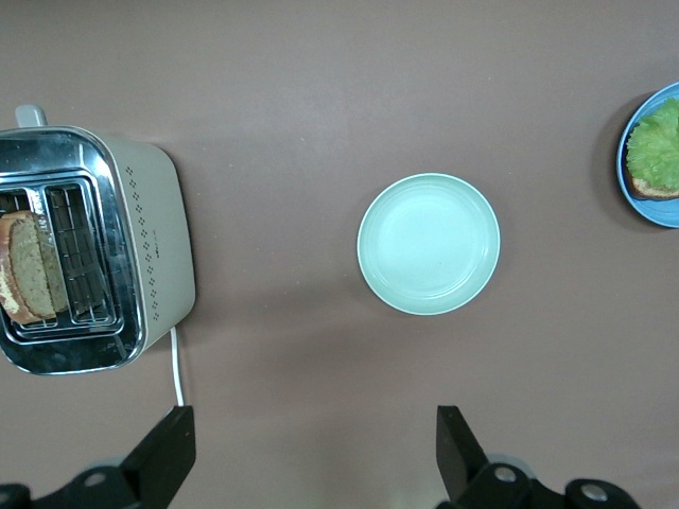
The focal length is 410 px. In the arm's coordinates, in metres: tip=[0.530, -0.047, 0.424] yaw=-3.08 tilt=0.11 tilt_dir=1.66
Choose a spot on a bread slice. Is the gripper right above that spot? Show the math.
Bread slice: pixel (32, 281)
Where the gripper would land: (334, 242)
Offset right in the image ≈ -0.281 m
Offset up in the image ≈ 0.002 m
Image right, in the arm's axes = (cos(yaw), sin(yaw)) = (cos(-3.08), sin(-3.08)) = (-0.998, -0.062)
Image up, in the arm's axes = (-sin(yaw), cos(yaw)) = (0.062, -0.998)
Move = offset right × image right + offset up × image up = -0.281 × (-0.998, -0.062) + 0.002 × (0.062, -0.998) = (0.281, 0.015) m
Goal = tip + move = (0.530, -0.047) + (0.281, 0.015) = (0.811, -0.032) m
Length of the move = √(0.281² + 0.015²) = 0.281 m
Lined up (within 0.02 m)? 0.281 ≥ 0.02, so no
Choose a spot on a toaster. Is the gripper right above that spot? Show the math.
Toaster: pixel (102, 193)
Where the gripper would land: (334, 242)
Offset right in the image ≈ -0.220 m
Offset up in the image ≈ 0.082 m
Image right, in the arm's axes = (cos(yaw), sin(yaw)) = (cos(-3.08), sin(-3.08)) = (-0.998, -0.062)
Image up, in the arm's axes = (-sin(yaw), cos(yaw)) = (0.062, -0.998)
Move = offset right × image right + offset up × image up = -0.220 × (-0.998, -0.062) + 0.082 × (0.062, -0.998) = (0.225, -0.068) m
Goal = tip + move = (0.530, -0.047) + (0.225, -0.068) = (0.755, -0.115) m
Length of the move = √(0.225² + (-0.068)²) = 0.235 m
Lined up (within 0.02 m)? 0.235 ≥ 0.02, so no
